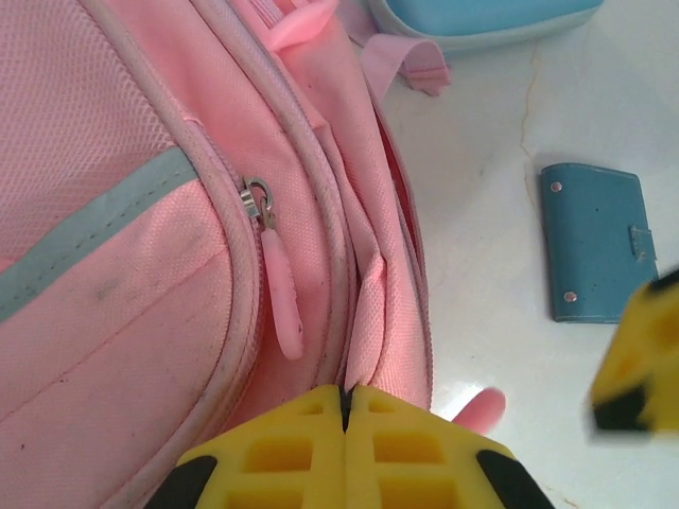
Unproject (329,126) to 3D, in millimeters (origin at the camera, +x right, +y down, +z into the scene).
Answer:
(-3, -31, 103)

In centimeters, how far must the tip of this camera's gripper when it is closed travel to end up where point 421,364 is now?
2.0

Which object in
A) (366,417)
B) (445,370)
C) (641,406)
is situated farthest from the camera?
(445,370)

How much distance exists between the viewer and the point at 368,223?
0.316 feet

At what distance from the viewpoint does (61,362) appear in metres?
0.09

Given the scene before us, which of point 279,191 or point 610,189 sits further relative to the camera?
point 610,189

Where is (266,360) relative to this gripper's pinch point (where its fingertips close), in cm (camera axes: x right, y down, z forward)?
(-1.9, -0.9, 0.9)

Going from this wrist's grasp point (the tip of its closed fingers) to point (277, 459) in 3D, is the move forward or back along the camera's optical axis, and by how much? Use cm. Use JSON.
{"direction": "back", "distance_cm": 2.2}

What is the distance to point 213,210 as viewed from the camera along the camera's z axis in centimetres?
9.7

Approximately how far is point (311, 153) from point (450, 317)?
0.18m

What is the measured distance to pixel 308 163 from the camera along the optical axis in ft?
0.32

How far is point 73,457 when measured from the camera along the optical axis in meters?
0.09

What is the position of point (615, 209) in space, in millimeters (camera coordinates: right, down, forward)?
(189, -31, 284)

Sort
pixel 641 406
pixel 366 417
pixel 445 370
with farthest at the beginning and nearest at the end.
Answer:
1. pixel 445 370
2. pixel 641 406
3. pixel 366 417

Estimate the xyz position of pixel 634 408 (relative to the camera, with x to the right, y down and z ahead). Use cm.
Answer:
(7.6, 4.0, 10.6)

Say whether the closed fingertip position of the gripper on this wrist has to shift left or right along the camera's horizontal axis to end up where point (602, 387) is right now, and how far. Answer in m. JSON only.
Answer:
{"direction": "right", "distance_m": 0.067}

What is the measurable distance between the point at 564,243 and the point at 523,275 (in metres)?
0.03

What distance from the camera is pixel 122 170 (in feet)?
0.32

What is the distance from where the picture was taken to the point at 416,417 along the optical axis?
75 mm

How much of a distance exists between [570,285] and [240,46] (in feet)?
0.81

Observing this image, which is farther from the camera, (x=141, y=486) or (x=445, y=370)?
(x=445, y=370)

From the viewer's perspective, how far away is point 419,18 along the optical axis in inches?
9.81

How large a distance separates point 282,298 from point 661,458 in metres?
0.31

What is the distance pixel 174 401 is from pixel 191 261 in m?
0.03

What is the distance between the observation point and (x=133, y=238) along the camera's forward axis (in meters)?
0.09

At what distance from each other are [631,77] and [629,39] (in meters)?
0.04
